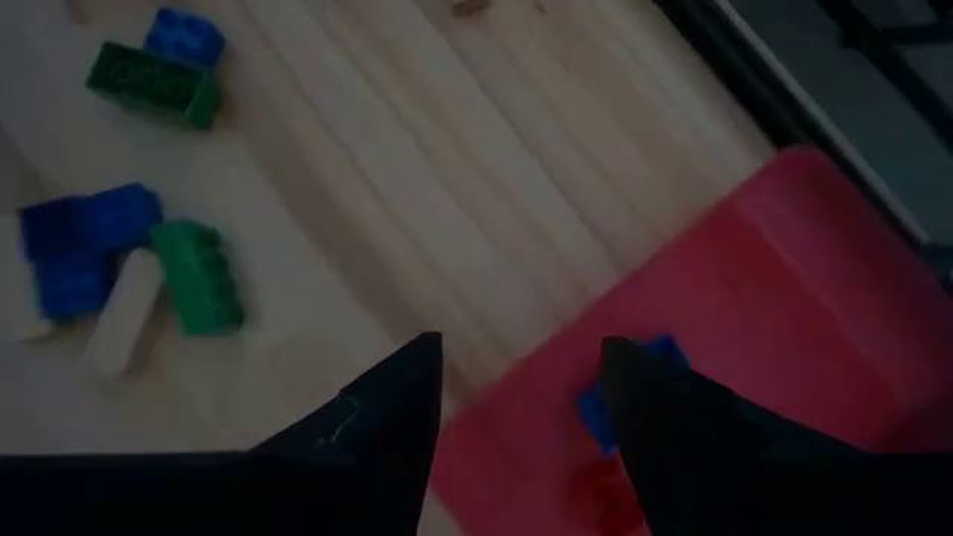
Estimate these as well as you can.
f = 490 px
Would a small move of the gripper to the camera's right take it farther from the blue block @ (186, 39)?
yes
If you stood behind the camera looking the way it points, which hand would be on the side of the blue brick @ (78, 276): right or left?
left
